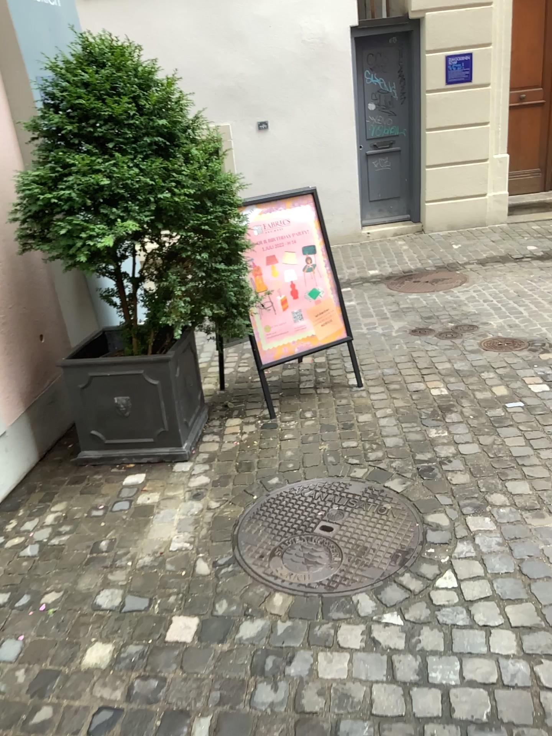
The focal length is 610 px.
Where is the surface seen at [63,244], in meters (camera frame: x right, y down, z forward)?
(-0.88, -0.48, 2.56)

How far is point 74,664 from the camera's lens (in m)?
1.85

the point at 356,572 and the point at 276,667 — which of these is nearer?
the point at 276,667

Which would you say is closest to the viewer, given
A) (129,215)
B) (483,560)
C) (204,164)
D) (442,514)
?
(483,560)

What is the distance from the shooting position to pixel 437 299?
498cm

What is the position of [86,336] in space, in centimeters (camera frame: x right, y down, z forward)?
(-107, -13, 348)

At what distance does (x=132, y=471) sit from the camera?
2904 millimetres

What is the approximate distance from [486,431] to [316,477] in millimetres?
846

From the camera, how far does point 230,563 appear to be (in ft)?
7.26

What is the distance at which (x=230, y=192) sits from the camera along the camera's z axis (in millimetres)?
2816

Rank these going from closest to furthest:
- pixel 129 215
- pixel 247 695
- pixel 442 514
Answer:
pixel 247 695 < pixel 442 514 < pixel 129 215

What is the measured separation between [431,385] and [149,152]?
1915mm

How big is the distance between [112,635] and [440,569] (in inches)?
42.9

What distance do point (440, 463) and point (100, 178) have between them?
6.06 feet

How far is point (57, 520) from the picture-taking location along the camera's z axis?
2566 mm

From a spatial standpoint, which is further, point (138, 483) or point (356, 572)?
point (138, 483)

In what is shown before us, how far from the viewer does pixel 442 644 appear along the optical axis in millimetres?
1774

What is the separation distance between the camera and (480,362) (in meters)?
3.64

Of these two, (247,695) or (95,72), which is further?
(95,72)

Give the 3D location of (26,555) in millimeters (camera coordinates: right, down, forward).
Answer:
(-963, 755, 2373)

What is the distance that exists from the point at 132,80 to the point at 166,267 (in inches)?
32.7

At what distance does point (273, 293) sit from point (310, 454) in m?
0.93

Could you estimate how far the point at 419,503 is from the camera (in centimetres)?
242
